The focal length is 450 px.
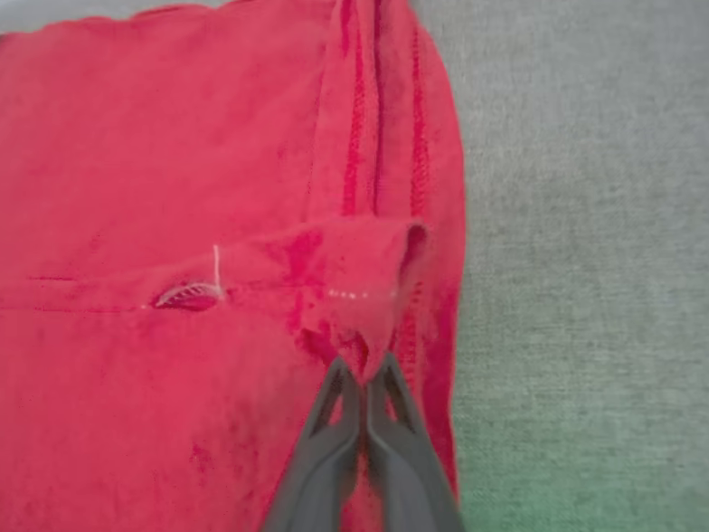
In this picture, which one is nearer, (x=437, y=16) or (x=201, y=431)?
(x=201, y=431)

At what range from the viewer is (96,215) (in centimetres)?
16.3

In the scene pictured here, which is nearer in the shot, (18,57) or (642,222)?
(642,222)

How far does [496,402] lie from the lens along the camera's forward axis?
114 millimetres

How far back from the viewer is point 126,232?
0.156 m

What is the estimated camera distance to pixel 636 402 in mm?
109

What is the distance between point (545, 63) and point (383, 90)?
57 millimetres

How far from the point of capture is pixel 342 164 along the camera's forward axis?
140mm

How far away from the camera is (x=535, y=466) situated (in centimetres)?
10.7

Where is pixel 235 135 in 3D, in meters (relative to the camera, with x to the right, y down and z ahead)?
(-0.042, -0.046, 0.160)

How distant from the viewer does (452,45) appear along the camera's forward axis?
0.549 ft

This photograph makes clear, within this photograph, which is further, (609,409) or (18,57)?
(18,57)

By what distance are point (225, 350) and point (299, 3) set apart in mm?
144

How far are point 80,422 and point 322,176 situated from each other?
106 mm

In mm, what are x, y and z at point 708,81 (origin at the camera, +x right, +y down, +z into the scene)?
(113, -59, 144)

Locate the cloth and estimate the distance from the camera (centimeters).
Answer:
(179, 233), 14.9 centimeters

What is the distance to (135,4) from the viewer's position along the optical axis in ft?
0.739

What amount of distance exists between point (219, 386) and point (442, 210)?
3.25 inches
